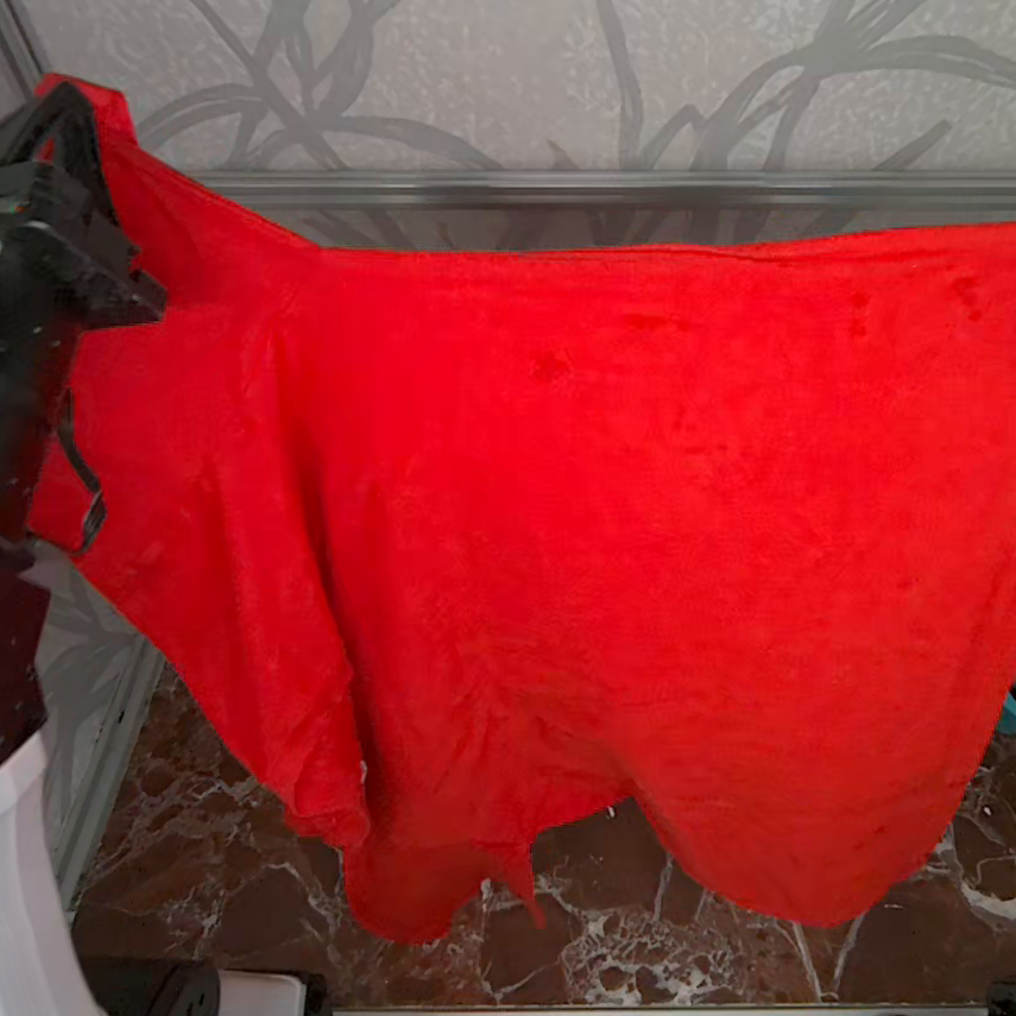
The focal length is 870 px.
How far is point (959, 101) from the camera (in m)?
0.932
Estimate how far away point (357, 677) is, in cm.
53.9
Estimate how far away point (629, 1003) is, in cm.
78.9
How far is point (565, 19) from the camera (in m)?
0.855
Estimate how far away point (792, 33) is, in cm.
87.2
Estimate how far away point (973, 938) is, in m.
0.829
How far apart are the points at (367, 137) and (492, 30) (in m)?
0.183
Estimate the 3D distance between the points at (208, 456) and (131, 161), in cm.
14.0
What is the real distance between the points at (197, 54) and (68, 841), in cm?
82.6
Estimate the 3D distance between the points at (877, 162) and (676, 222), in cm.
23.1
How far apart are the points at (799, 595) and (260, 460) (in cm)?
29.2
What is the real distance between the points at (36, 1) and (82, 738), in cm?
76.0
